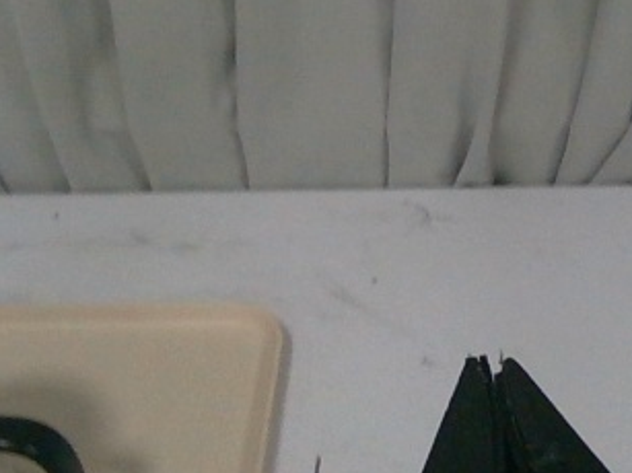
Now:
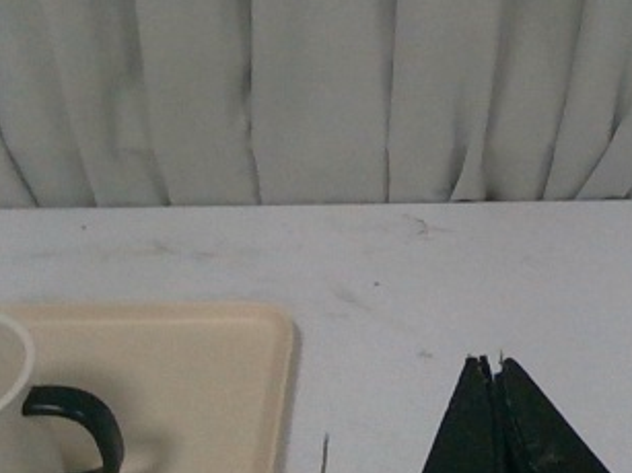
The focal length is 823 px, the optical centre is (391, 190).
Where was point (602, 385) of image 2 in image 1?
[624, 398]
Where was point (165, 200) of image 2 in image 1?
[145, 185]
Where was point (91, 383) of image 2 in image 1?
[55, 401]
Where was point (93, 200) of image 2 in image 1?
[67, 184]
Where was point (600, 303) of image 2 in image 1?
[619, 302]
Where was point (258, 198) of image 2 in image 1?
[245, 182]
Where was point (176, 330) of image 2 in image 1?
[153, 333]
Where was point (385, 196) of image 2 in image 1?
[384, 180]
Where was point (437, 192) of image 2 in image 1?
[441, 176]
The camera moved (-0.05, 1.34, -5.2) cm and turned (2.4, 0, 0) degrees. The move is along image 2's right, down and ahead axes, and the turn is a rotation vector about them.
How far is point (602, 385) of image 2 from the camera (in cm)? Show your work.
Same point in image 1: (624, 398)
Lens distortion: small
Without the rotation = (624, 398) rotated by (-2.4, 0, 0) degrees = (627, 435)
Shift in y = 435 - 385 = 50 px
Pixels from centre = 435 - 190 = 245 px
Depth = (focal length × move down - pixels from centre × move ahead) / shift = (823 × 1.34 - 245 × (-5.2)) / 50 = (1102.82 - (-1274)) / 50 = 2376.82 / 50 = 47.5 cm
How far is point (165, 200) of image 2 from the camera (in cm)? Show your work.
Same point in image 1: (145, 185)
Lens distortion: small
Without the rotation = (145, 185) rotated by (-2.4, 0, 0) degrees = (145, 219)
Shift in x = 145 - 165 = -20 px
Pixels from centre = 145 - 391 = -246 px
Depth = (focal length × move right - pixels from centre × move ahead) / shift = (823 × (-0.05) - (-246) × (-5.2)) / (-20) = (-41.15 - 1279.2) / (-20) = -1320.35 / (-20) = 66.0 cm
